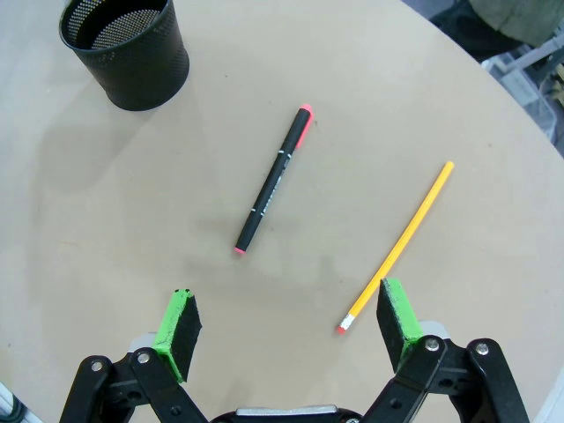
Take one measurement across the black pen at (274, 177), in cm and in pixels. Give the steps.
Actual size ~ 13.3 cm
Edges: (237, 252), (310, 106)
Apparent size = sqrt((310 - 237)**2 + (252 - 106)**2) = 163 px
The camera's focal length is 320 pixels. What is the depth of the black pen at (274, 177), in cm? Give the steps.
Depth = focal length * actual size / apparent size = 320 * 13.3 / 163 = 26.1 cm
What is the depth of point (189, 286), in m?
0.236
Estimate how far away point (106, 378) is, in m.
0.079
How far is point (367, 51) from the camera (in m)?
0.276
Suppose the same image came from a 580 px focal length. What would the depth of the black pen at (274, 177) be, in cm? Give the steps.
Depth = focal length * actual size / apparent size = 580 * 13.3 / 163 = 47.3 cm
